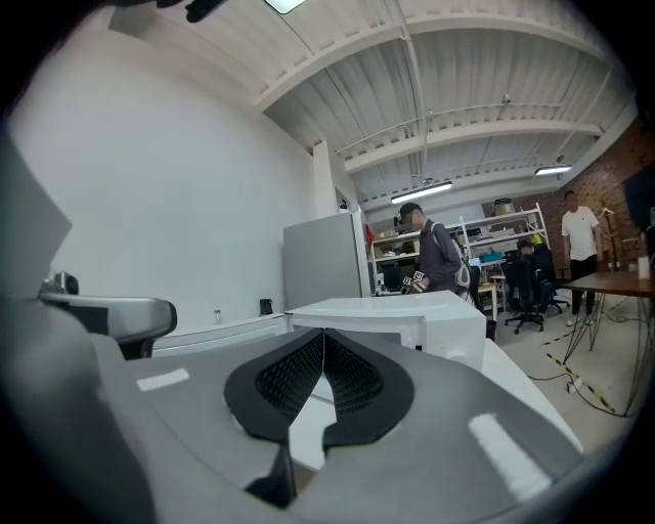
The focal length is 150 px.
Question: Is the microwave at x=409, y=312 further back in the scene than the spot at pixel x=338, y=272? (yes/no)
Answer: no

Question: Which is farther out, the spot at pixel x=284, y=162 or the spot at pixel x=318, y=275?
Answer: the spot at pixel x=284, y=162

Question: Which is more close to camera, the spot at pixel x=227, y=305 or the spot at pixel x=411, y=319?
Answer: the spot at pixel x=411, y=319

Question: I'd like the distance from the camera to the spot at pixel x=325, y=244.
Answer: ~35.9 in

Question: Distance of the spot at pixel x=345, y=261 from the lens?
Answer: ~33.8 in

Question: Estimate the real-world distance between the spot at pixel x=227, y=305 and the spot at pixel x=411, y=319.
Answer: ~33.8 in

